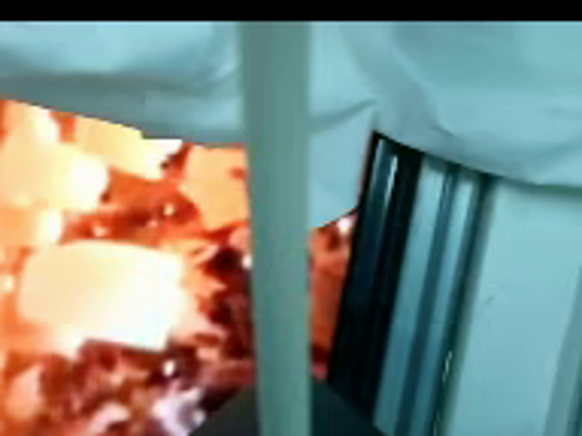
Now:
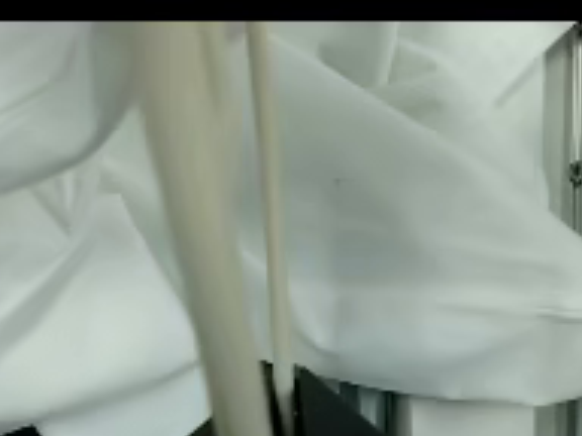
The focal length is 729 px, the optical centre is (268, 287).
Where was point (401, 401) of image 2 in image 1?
[498, 183]
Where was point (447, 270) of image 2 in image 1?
[548, 82]
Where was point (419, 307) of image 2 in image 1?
[523, 108]
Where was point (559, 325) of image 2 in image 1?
out of view
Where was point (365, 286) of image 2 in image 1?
[483, 89]
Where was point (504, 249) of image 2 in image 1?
out of view
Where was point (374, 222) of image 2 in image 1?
[496, 41]
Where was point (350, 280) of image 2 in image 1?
[472, 84]
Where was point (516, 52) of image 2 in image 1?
out of view
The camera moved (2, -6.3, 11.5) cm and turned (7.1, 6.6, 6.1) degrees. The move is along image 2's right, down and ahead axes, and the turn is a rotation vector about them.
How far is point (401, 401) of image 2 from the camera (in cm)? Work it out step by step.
In image 1: (498, 183)
Lens distortion: small
Without the rotation = (498, 183) rotated by (-7.1, -6.6, -6.1) degrees = (399, 257)
Disparity in y = 257 - 401 = -144 px
Pixels from centre = 257 - 287 = -30 px
Depth = (focal length * move down - pixels from centre * move ahead) / disparity = (729 * (-6.3) - (-30) * 11.5) / (-144) = (-4592.7 - (-345)) / (-144) = -4247.7 / (-144) = 29.5 cm
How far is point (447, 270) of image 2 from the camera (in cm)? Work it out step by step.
In image 1: (548, 82)
Lens distortion: small
Without the rotation = (548, 82) rotated by (-7.1, -6.6, -6.1) degrees = (432, 160)
Disparity in y = 160 - 270 = -110 px
Pixels from centre = 160 - 287 = -127 px
Depth = (focal length * move down - pixels from centre * move ahead) / disparity = (729 * (-6.3) - (-127) * 11.5) / (-110) = (-4592.7 - (-1460.5)) / (-110) = -3132.2 / (-110) = 28.5 cm
